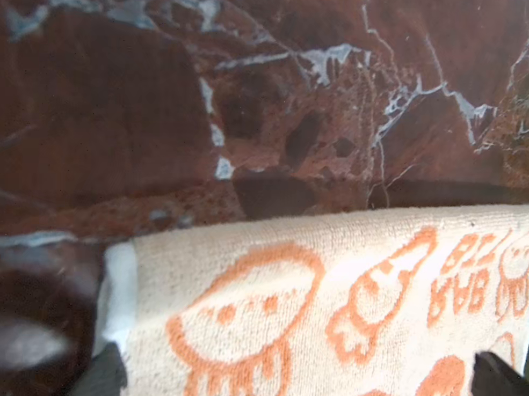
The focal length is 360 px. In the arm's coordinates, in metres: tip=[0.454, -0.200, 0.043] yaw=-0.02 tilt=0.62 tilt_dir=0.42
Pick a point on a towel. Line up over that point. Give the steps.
Towel: at (298, 335)
Where the gripper would land: (247, 323)
Gap right in the image: about 0.019 m
Gap up in the image: about -0.012 m
Image right, in the arm's axes = (cos(yaw), sin(yaw)) = (cos(-0.02), sin(-0.02)) = (1.000, -0.020)
Image up, in the arm's axes = (-sin(yaw), cos(yaw)) = (0.020, 1.000)
Move = gap right * image right + gap up * image up = 0.019 * (1.000, -0.020) + (-0.012) * (0.020, 1.000) = (0.019, -0.012) m
Goal = tip + move = (0.454, -0.200) + (0.019, -0.012) = (0.473, -0.212) m
Distance to move = sqrt(0.019^2 + (-0.012)^2) = 0.022 m
Lined up before the move (within 0.02 m)? 0.022 >= 0.02, so no
